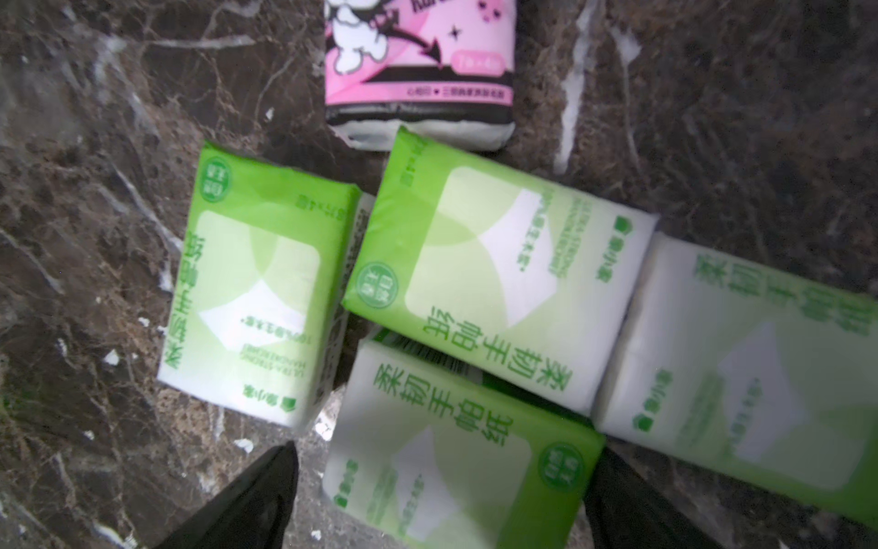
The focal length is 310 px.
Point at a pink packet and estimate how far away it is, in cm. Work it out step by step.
Position in the image: (417, 71)
Edges: (324, 75), (513, 75)
Apparent size = 513 - 324 = 189 px
True size ≈ 5.1 cm
Distance from the camera = focal length × true size / apparent size = 310 × 5.1 / 189 = 8.4 cm
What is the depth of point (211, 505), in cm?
6.8
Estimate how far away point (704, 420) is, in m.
0.08
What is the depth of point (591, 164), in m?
0.10
